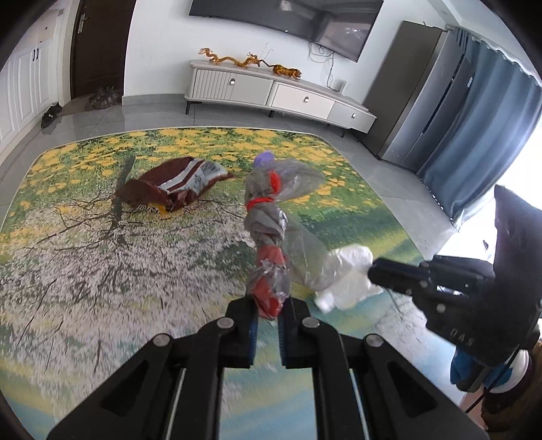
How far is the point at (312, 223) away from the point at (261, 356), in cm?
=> 15.4 cm.
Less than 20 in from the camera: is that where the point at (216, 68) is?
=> No.
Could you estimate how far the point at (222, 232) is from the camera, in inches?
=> 7.6 in.
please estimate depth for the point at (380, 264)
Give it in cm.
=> 14.8 cm.
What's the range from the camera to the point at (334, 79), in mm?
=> 1610 mm.
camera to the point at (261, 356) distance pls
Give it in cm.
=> 13.1 cm.
